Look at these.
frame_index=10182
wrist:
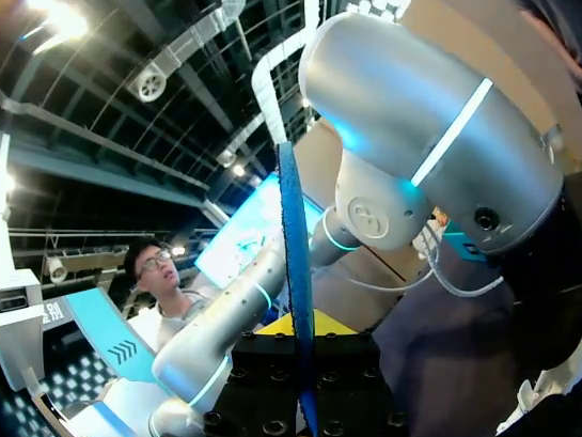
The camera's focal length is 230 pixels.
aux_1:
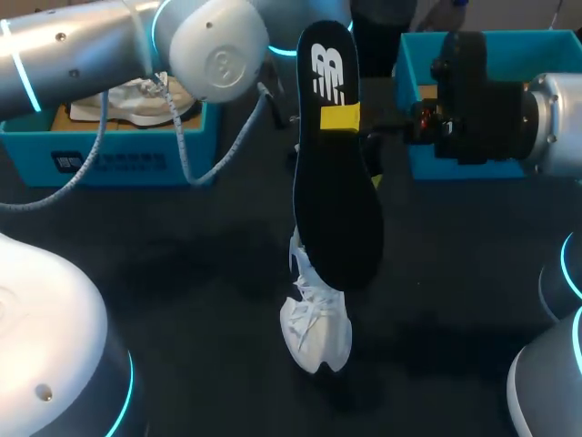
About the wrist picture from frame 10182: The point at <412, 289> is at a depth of 0.81 metres.
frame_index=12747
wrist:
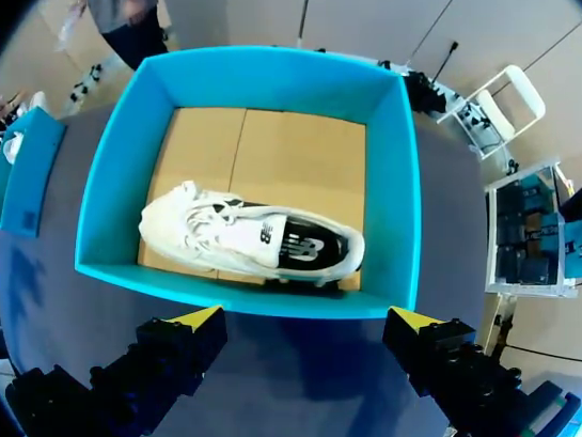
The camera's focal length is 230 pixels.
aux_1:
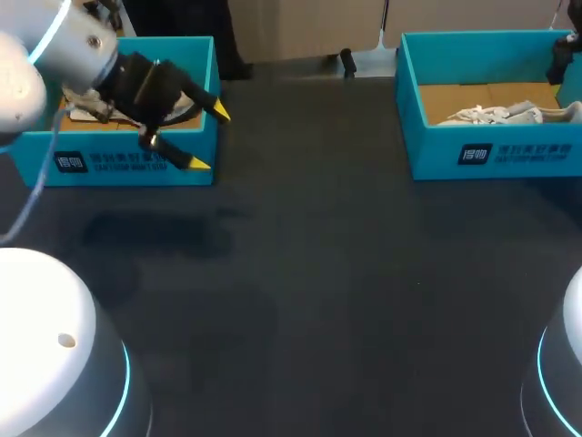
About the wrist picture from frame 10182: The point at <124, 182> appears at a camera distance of 4.60 metres.
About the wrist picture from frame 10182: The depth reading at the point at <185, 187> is 7.20 metres.
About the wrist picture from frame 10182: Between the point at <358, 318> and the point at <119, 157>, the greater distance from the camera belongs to the point at <119, 157>.
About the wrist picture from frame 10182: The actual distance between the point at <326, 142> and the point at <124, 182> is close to 5.31 metres.
